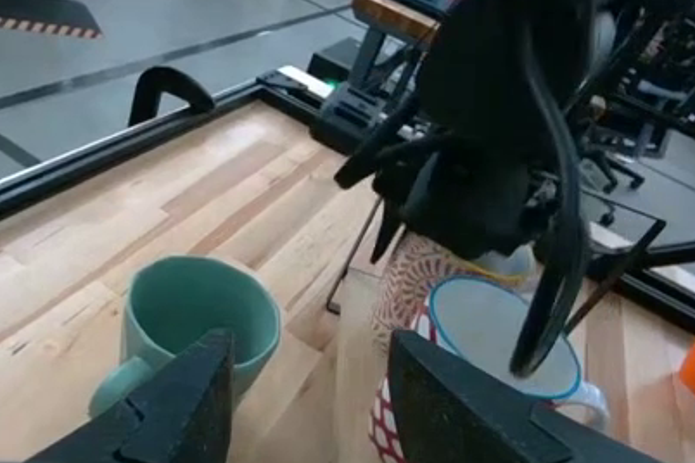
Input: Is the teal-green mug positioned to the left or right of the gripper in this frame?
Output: left
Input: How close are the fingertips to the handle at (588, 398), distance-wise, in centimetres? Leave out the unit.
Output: 24.3
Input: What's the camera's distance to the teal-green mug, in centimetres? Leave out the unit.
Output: 35.7
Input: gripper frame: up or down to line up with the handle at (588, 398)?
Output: down
